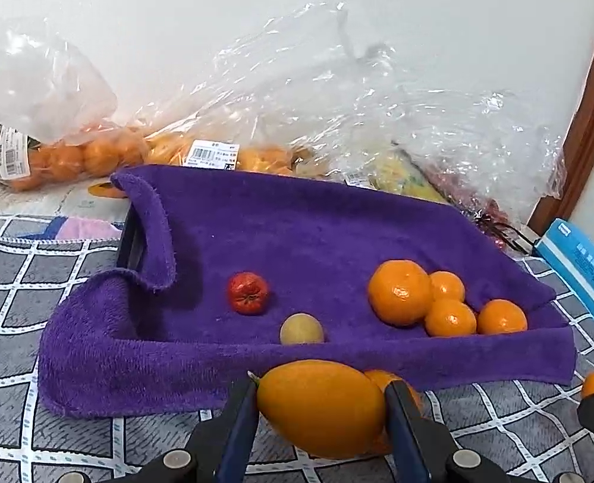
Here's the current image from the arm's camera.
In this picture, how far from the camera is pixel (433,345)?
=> Close to 0.177 m.
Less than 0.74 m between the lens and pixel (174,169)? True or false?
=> true
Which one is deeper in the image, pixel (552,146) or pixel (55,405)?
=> The more distant is pixel (552,146).
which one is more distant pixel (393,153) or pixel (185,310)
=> My answer is pixel (393,153).
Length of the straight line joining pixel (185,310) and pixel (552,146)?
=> Roughly 0.581 m.
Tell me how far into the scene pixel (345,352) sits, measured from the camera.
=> I'd estimate 0.161 m.
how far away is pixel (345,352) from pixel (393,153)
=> It's about 0.313 m.
